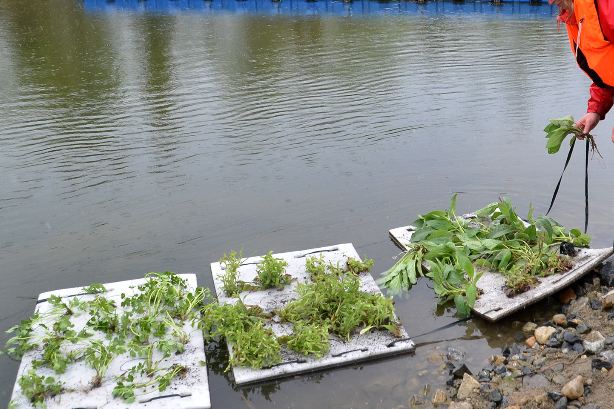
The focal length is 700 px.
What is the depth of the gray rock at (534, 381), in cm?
293.6
